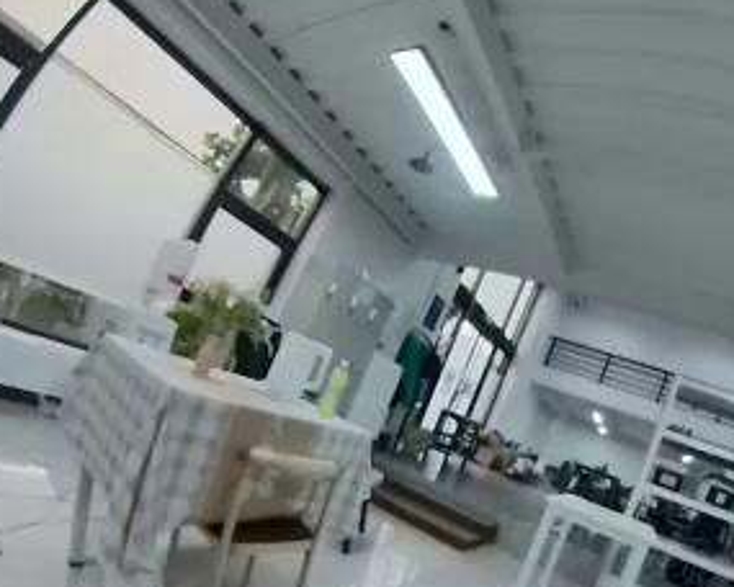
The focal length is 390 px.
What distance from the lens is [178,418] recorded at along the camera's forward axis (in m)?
0.915

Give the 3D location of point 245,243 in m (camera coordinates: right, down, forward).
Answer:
(-1.087, -0.465, 3.833)

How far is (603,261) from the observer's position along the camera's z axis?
328.2 cm

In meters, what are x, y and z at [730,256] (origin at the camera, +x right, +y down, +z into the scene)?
(2.578, -0.489, 2.150)

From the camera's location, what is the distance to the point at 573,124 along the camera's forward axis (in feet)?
7.381

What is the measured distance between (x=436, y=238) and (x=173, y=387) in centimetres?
412.0

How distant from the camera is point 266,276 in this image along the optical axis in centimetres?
403.3

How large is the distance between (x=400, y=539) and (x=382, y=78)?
3257 mm

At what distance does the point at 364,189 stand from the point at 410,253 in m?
1.111

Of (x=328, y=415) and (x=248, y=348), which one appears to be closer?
(x=328, y=415)

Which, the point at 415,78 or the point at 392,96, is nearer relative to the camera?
the point at 415,78

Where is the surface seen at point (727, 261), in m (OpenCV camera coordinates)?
(2.618, -0.455, 2.204)

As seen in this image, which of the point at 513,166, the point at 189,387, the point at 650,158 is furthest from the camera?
the point at 513,166

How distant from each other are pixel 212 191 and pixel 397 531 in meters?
3.097

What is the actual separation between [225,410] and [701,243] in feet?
10.283

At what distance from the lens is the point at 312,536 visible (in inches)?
46.86

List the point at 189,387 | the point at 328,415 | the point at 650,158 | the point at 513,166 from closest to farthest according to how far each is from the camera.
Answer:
1. the point at 189,387
2. the point at 328,415
3. the point at 650,158
4. the point at 513,166

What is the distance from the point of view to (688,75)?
1473 mm

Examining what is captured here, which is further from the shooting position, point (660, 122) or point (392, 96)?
point (392, 96)

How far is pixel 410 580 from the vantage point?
1791mm

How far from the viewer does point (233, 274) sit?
3.791 meters

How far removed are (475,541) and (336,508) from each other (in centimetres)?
192.4

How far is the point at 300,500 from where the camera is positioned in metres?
1.231
